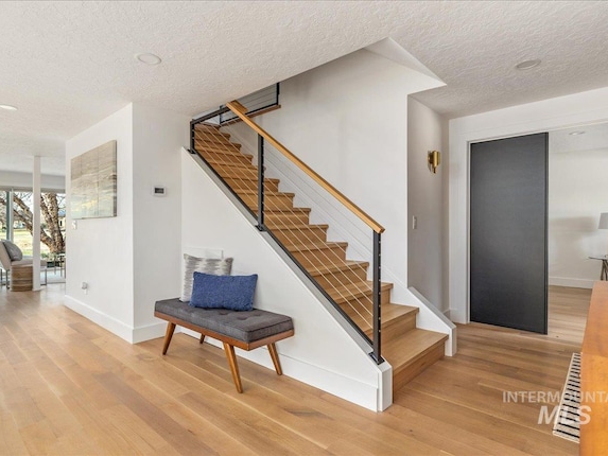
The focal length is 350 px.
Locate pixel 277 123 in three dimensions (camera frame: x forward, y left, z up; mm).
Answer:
(4625, 350, 1365)

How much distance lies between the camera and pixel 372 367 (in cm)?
233

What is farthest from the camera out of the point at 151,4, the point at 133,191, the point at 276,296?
the point at 133,191

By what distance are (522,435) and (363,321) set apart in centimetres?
123

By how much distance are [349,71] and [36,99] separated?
313cm

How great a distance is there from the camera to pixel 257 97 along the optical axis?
4.56 metres

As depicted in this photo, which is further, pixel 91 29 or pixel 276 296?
pixel 276 296

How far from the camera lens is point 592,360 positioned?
1.04 m

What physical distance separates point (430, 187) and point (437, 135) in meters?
0.63

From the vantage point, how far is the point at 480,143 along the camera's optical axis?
421 centimetres

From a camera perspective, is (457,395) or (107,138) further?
(107,138)

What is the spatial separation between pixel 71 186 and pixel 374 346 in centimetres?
460

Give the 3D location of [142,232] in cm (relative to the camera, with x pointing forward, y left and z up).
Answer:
(363, 168, -5)

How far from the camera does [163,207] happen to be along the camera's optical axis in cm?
383

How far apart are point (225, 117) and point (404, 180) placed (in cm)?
287

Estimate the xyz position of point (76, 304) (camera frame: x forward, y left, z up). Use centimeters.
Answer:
(468, 306, -104)

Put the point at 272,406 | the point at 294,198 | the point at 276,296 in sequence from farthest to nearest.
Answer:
1. the point at 294,198
2. the point at 276,296
3. the point at 272,406

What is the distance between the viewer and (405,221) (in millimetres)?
3411

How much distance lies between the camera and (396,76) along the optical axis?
3.44m

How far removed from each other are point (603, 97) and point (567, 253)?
14.0ft

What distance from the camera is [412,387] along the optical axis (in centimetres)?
262

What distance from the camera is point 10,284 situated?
21.8 feet

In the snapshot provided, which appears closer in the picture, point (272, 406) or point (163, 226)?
point (272, 406)
